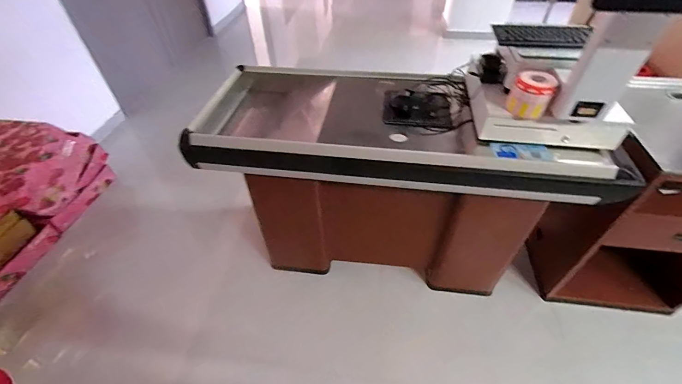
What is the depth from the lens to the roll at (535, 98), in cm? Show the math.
Opposite edges: (542, 71), (518, 119)
Physical size across the view ≈ 16.1 cm
Size in pixels = √((542 - 518)² + (119 - 71)²) = 54 px
Focal length ≈ 320 px
Depth = focal length · physical size / size in pixels = 320 · 16.1 / 54 = 95.4 cm
